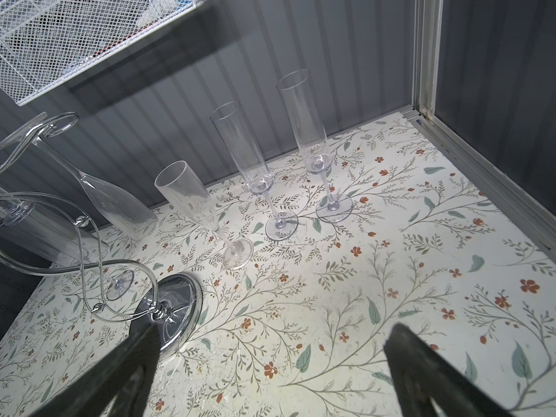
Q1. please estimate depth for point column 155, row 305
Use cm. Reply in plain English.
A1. Around 41.8 centimetres.

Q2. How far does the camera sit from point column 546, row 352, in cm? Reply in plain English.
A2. It's about 24.5 centimetres away.

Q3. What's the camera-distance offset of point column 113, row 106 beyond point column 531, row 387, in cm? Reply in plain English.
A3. Around 31.6 centimetres deeper.

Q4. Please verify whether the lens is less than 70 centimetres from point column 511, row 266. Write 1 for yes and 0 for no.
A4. 1

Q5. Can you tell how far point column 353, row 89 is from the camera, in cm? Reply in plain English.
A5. The camera is 57.3 centimetres from point column 353, row 89.

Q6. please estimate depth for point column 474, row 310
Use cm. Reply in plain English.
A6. It's 28.6 centimetres away.

